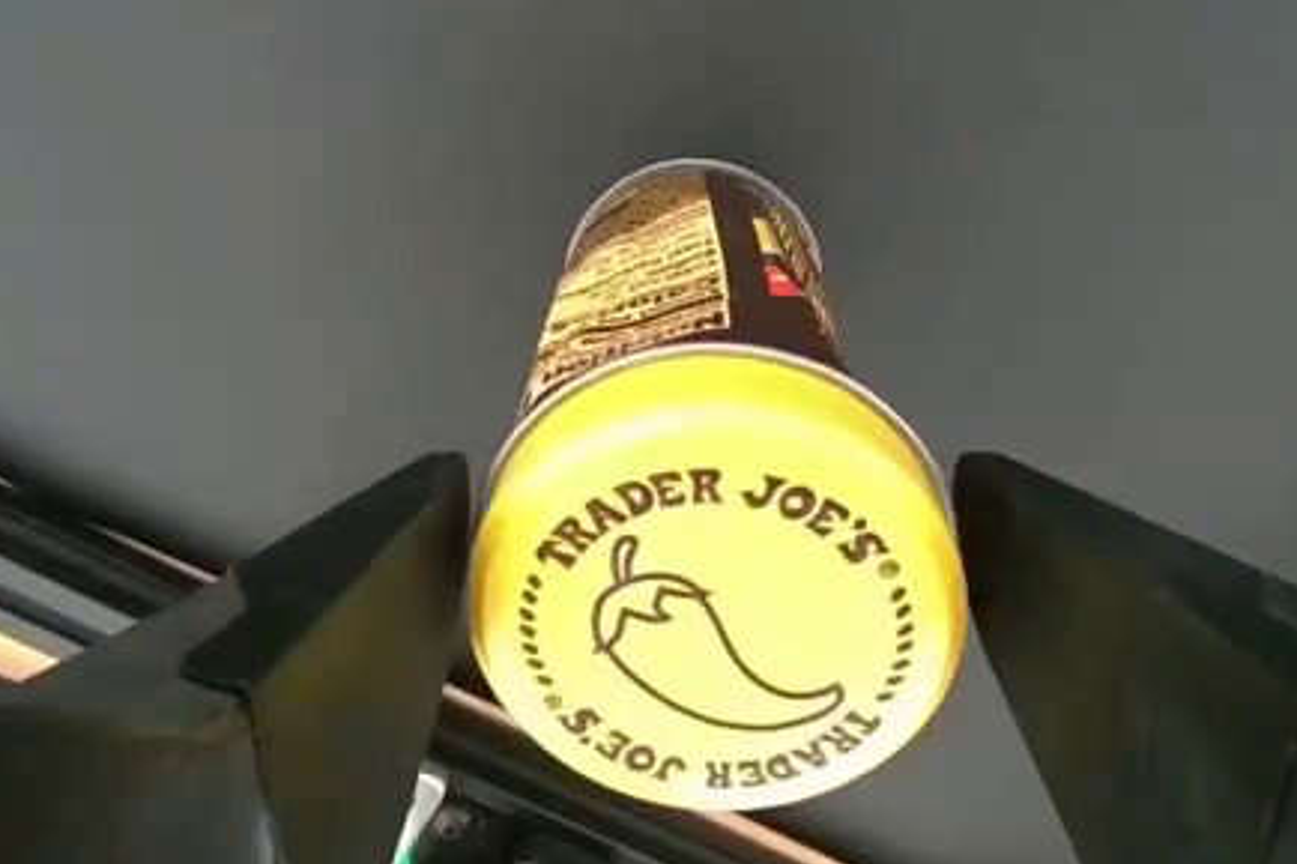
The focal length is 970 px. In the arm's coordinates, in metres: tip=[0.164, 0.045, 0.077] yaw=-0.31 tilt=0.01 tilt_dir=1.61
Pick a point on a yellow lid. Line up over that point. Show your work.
Yellow lid: pixel (718, 599)
Going straight down, the gripper lands at: (707, 509)
Gap right in the image ≈ 0.000 m
Gap up in the image ≈ 0.003 m
Image right, in the arm's axes = (cos(yaw), sin(yaw)) = (cos(-0.31), sin(-0.31)) = (0.952, -0.305)
Image up, in the arm's axes = (-sin(yaw), cos(yaw)) = (0.305, 0.952)
Move = gap right × image right + gap up × image up = 0.000 × (0.952, -0.305) + 0.003 × (0.305, 0.952) = (0.001, 0.003) m
New position = tip + move = (0.164, 0.045) + (0.001, 0.003) = (0.165, 0.048) m
Length of the move = √(0.001² + 0.003²) = 0.003 m
Already lined up (within 0.02 m)? 0.003 < 0.02, so yes
